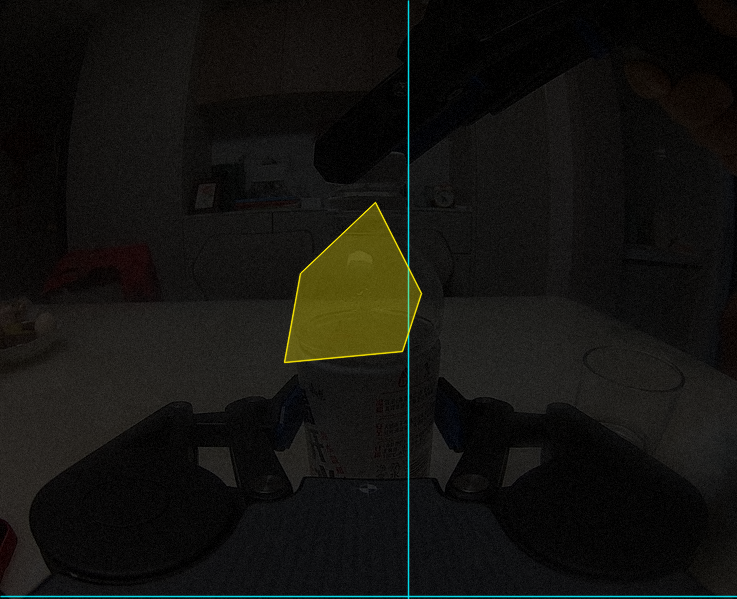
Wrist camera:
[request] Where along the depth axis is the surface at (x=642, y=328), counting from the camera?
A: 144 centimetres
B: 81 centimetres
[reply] A: 144 centimetres
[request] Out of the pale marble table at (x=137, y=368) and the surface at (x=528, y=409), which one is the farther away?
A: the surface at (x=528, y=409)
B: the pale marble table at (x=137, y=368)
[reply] B: the pale marble table at (x=137, y=368)
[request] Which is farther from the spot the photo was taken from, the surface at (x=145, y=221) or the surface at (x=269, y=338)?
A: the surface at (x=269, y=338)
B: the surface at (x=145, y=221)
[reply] B: the surface at (x=145, y=221)
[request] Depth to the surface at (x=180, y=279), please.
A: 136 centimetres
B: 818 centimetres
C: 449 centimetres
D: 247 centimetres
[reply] A: 136 centimetres
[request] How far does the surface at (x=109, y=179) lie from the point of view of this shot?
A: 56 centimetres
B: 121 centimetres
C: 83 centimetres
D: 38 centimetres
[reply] B: 121 centimetres
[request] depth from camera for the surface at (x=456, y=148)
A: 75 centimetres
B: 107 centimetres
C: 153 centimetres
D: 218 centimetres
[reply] C: 153 centimetres
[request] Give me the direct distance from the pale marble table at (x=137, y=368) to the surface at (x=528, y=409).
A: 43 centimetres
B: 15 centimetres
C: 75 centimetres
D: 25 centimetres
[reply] A: 43 centimetres
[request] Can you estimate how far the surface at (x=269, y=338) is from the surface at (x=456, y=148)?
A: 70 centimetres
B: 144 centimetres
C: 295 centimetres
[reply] B: 144 centimetres
